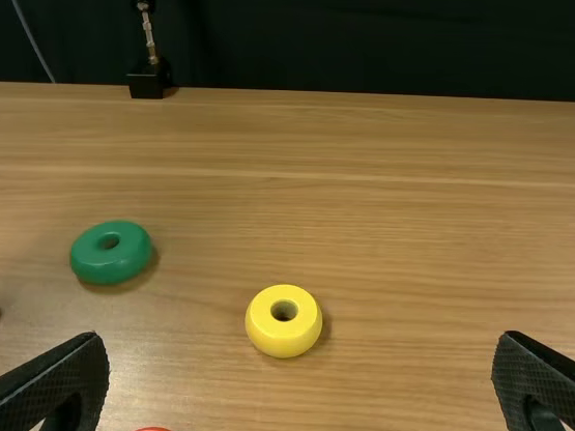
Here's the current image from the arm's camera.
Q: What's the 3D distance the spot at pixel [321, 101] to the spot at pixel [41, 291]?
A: 0.415 metres.
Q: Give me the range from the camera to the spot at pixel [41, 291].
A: 0.293 metres.
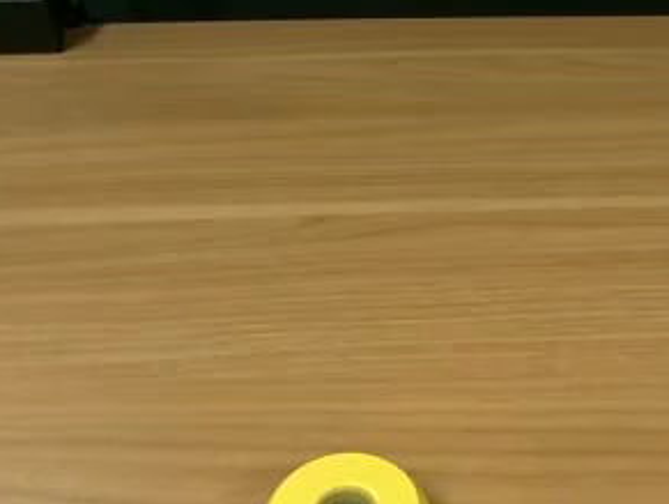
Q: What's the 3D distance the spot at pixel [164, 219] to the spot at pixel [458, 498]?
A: 0.206 metres.
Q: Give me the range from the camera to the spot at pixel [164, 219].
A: 0.419 metres.
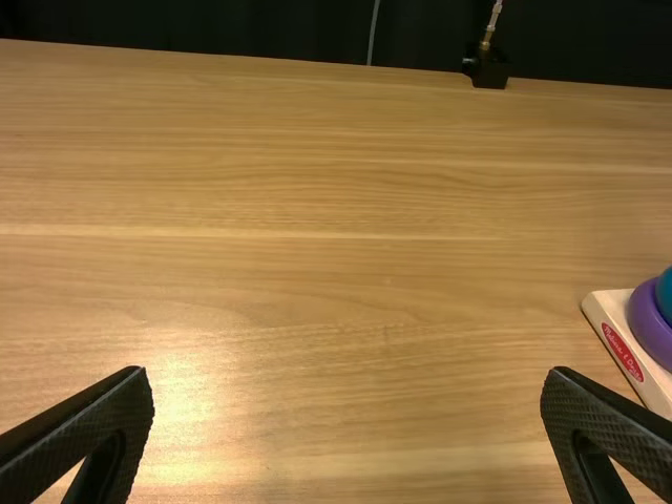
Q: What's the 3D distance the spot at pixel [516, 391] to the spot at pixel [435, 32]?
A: 0.499 metres.
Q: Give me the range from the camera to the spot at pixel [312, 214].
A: 0.327 metres.
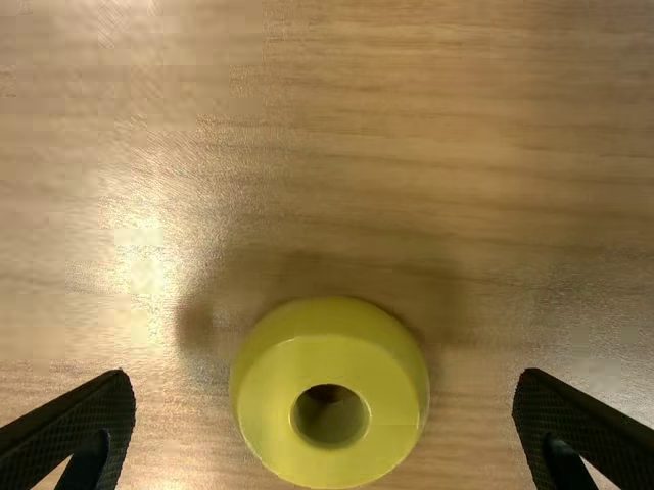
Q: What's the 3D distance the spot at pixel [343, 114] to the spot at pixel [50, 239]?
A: 0.083 metres.
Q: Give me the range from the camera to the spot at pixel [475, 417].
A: 0.112 metres.
